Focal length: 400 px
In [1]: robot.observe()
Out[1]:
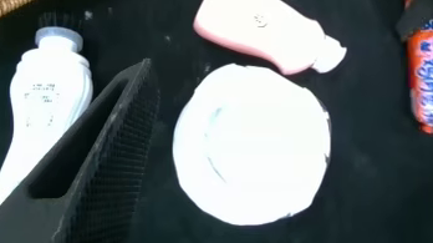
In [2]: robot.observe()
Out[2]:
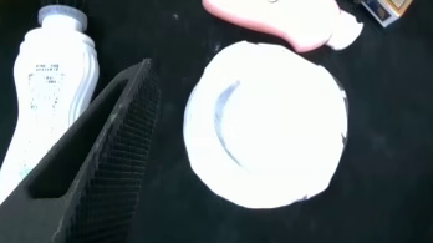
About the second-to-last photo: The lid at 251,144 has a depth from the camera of 10 inches.
